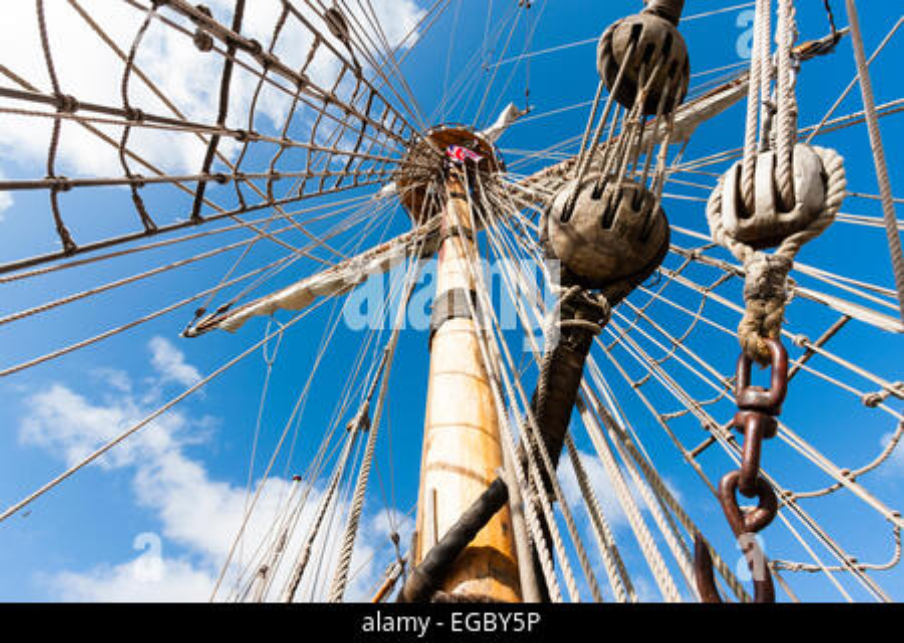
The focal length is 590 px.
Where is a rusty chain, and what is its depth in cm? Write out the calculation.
Pixel: (748, 477)
Opposite edges: (720, 601), (770, 340)
Span in pixels = √((770 - 720)² + (601 - 340)²) = 266 px
Real span ≈ 37.5 cm
Distance = focal length × real span / span in pixels = 590 × 37.5 / 266 = 83.2 cm
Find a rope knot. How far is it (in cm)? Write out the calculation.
Pixel: (764, 304)
Opposite edges: (756, 360), (770, 256)
Span in pixels = √((770 - 756)² + (360 - 256)²) = 105 px
Real span ≈ 16.9 cm
Distance = focal length × real span / span in pixels = 590 × 16.9 / 105 = 95.0 cm
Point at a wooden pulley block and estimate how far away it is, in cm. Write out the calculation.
Pixel: (607, 230)
Opposite edges: (547, 218), (667, 242)
Span in pixels = √((667 - 547)² + (242 - 218)²) = 122 px
Real span ≈ 29.9 cm
Distance = focal length × real span / span in pixels = 590 × 29.9 / 122 = 144.6 cm
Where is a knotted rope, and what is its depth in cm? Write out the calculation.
Pixel: (774, 264)
Opposite edges: (740, 340), (824, 149)
Span in pixels = √((824 - 740)² + (340 - 149)²) = 209 px
Real span ≈ 33.8 cm
Distance = focal length × real span / span in pixels = 590 × 33.8 / 209 = 95.4 cm
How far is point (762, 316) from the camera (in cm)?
93.6
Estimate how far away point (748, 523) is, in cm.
84.1
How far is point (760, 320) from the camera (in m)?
0.934
